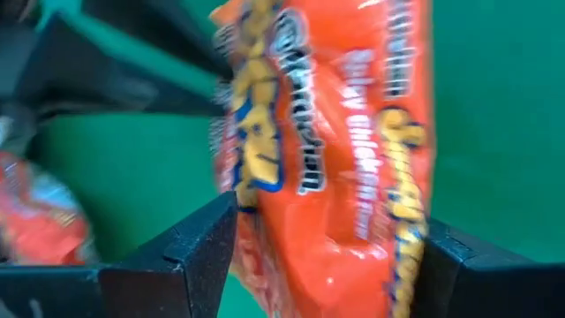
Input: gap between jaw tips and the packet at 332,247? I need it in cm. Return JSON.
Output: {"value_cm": 3.4}
